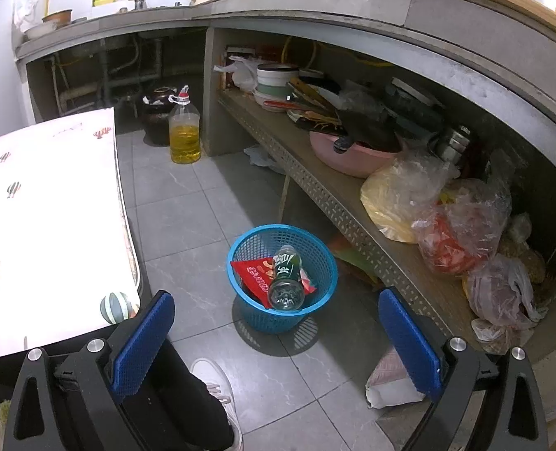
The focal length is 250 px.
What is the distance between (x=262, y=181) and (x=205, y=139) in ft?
1.257

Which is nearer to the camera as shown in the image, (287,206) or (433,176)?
(433,176)

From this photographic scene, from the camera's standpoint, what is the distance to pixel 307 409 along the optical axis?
20.26 inches

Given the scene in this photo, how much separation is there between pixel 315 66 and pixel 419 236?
1.096 m

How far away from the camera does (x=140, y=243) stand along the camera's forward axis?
0.806m

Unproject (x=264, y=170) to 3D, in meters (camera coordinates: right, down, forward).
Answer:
(-0.068, -0.267, 1.217)

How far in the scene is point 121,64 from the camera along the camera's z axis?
41.85 inches

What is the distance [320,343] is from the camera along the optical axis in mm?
655

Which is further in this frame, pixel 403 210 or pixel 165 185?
pixel 165 185

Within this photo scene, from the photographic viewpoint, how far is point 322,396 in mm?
542

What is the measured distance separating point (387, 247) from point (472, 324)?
227mm

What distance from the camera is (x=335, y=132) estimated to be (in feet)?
1.677

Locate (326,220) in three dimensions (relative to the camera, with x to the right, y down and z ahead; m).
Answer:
(0.196, -0.020, 1.013)

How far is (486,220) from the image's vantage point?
276 mm

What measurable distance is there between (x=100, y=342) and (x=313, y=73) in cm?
120.8

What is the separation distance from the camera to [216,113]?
109.5 cm

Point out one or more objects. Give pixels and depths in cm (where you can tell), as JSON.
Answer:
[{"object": "green label", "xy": [287, 280], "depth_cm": 47.3}, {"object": "red snack wrapper", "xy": [255, 280], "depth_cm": 54.3}, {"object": "round blue plastic mesh basket", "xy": [321, 280]}, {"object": "grey tiled floor", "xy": [203, 214], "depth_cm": 95.5}, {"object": "low perforated shelf", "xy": [319, 181], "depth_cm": 56.0}, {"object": "pink basin", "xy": [352, 156]}]

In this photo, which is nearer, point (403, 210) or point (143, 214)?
point (403, 210)
